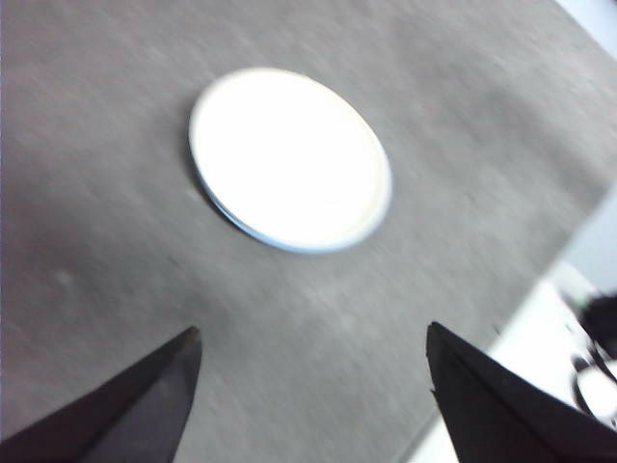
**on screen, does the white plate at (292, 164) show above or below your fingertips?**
Above

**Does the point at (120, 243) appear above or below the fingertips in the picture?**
Above

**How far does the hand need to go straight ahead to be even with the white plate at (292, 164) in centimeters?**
Around 35.0 cm

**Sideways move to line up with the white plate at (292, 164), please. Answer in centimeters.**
2.5 cm to the left

